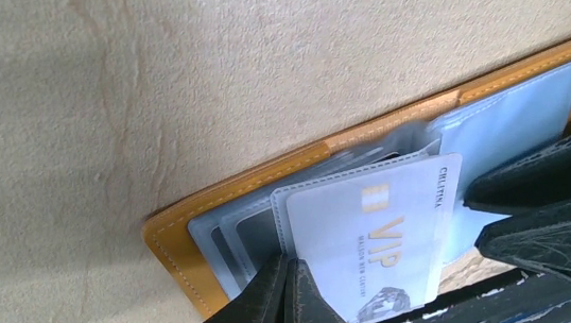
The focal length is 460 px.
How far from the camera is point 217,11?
96 mm

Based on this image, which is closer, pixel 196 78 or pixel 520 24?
pixel 196 78

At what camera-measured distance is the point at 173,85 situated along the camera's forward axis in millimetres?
104

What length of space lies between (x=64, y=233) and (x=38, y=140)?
0.100ft

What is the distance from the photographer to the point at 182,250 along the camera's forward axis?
0.135 metres

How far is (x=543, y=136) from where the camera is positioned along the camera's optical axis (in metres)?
0.166

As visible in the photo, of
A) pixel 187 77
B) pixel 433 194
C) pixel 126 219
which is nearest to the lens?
pixel 187 77

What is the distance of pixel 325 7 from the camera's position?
0.344ft

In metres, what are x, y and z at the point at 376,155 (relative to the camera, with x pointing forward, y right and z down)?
(0.138, 0.028, -0.002)

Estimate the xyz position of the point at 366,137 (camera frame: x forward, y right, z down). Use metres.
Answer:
(0.135, 0.024, -0.007)

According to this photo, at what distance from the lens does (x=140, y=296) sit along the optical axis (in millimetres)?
149

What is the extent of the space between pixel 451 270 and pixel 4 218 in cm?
20.3

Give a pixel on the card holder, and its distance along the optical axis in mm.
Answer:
(173, 253), 134 mm

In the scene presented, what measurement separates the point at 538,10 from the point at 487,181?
2.47 inches

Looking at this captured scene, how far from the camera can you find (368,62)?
4.72 inches

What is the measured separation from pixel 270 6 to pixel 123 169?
0.171 feet

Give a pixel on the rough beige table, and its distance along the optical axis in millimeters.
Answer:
(67,58), 92 millimeters

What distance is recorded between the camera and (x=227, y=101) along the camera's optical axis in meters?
0.112

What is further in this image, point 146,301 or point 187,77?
point 146,301
